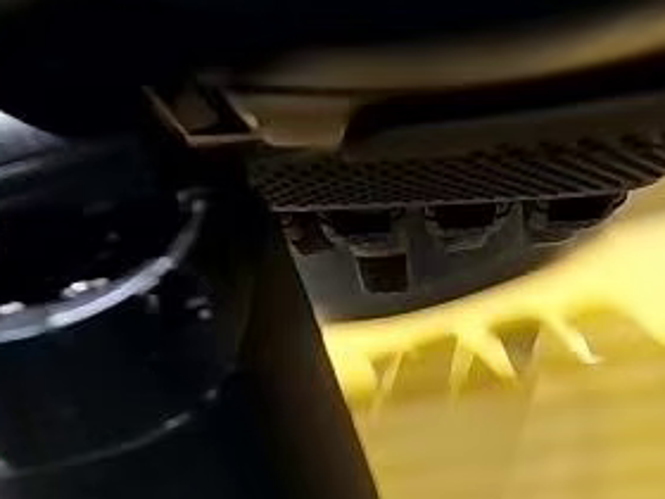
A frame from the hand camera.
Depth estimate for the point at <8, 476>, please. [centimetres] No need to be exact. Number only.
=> 6
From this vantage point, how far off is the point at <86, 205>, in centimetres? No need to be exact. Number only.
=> 6
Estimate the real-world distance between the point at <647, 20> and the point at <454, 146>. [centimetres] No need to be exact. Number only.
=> 2
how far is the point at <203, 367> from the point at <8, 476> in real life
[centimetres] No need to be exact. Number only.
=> 2
